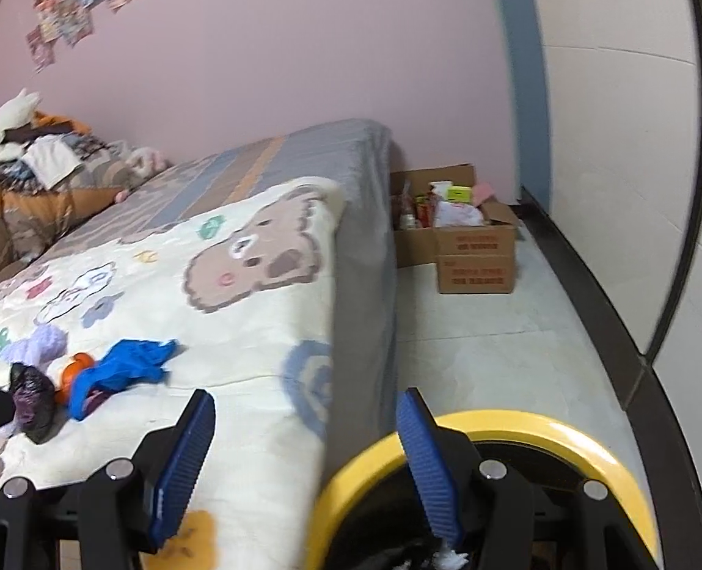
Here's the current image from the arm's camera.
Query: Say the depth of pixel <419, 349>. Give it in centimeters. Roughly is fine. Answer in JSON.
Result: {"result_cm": 113}
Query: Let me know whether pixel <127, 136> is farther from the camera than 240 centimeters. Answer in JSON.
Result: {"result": false}
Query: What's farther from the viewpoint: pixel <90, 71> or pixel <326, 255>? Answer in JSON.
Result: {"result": "pixel <90, 71>"}
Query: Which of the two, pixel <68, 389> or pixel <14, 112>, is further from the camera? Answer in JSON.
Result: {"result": "pixel <14, 112>"}
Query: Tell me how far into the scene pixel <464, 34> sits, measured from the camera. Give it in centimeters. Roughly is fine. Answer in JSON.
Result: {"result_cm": 125}
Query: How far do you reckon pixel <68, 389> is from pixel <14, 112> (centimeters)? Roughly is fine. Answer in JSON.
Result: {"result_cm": 168}
